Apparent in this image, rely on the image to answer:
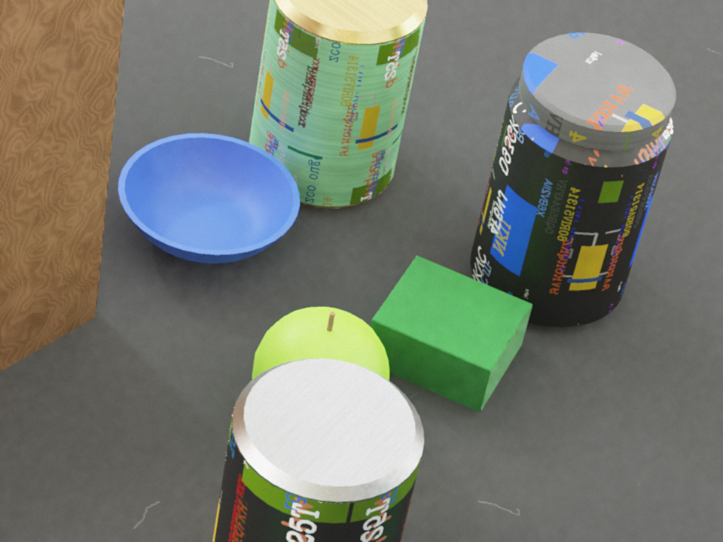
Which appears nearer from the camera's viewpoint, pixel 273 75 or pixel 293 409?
pixel 293 409

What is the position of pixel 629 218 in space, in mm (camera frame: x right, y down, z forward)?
(122, -24, 1043)

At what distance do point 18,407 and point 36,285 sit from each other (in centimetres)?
5.4

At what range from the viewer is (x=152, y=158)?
1.10 m

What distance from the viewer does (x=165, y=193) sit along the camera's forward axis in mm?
1108

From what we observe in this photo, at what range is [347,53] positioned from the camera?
3.463 ft

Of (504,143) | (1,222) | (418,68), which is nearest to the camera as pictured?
(1,222)

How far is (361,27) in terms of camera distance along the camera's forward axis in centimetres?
105.5

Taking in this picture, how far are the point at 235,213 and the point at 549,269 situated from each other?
0.16 metres

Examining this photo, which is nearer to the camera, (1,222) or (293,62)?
(1,222)

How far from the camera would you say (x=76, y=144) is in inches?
37.76

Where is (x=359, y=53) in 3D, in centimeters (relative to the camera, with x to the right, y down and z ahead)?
(-0.1, -10.0, 105.6)

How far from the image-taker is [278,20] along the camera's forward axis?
106.7 centimetres

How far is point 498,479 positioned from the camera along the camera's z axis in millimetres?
1011

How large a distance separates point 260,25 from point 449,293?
244 mm

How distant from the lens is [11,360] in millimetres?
1017

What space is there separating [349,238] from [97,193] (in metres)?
0.16
